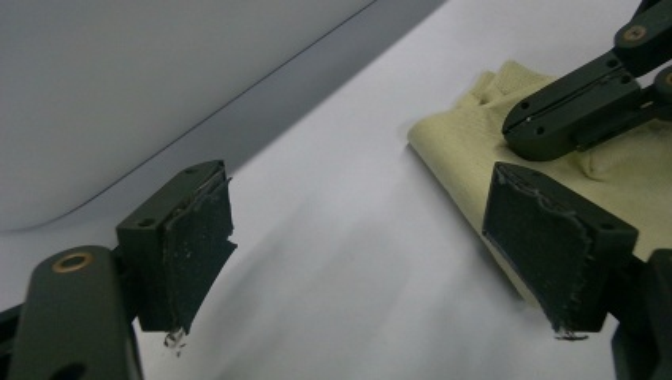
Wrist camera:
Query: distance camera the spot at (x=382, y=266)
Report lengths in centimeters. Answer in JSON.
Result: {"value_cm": 12.3}
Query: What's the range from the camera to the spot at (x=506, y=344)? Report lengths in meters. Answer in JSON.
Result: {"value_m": 0.112}
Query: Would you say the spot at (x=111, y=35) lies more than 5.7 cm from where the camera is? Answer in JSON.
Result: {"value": true}
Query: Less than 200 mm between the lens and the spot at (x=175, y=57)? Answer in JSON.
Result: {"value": true}
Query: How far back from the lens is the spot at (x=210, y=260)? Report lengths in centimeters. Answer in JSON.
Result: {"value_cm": 9.0}
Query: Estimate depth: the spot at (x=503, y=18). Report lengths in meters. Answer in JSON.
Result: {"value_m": 0.189}
